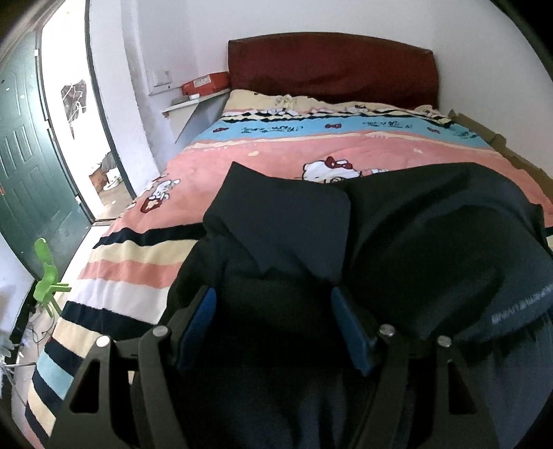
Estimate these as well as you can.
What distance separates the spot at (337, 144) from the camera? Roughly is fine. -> 618 mm
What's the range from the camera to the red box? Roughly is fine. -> 1015 mm
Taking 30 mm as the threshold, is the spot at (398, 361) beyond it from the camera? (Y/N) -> Y
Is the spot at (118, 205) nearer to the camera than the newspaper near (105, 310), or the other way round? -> newspaper not visible
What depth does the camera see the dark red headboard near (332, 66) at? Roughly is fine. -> 1004 mm
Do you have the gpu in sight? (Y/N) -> N
